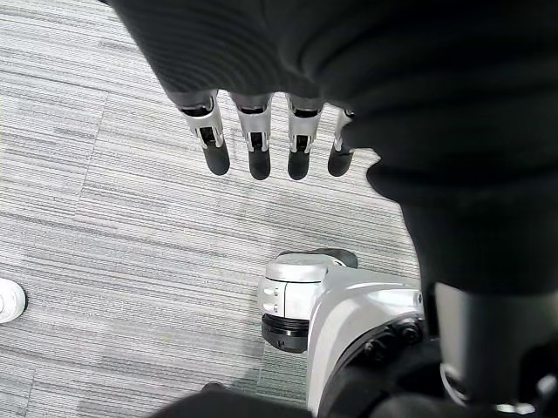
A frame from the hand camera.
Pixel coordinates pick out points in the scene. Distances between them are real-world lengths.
A straight line from the point at column 90, row 20 to the point at column 159, row 66 would be 79.6 centimeters long.
Depth-wise, of the point at column 90, row 20 and the point at column 391, row 390, the nearer is the point at column 391, row 390.
From the camera, the point at column 368, row 293 is more distant than the point at column 446, row 394 by 10.2 centimeters.
The point at column 368, row 293 and the point at column 431, row 244 sit about 12.4 centimeters from each other.
Between the point at column 431, row 244 and the point at column 159, row 66, the greater distance from the camera belongs to the point at column 159, row 66.
Straight-line distance, the point at column 391, row 390 to the point at column 446, row 394: 3.7 centimeters.
Looking through the camera, the point at column 466, row 190 is about 6.1 centimeters away.
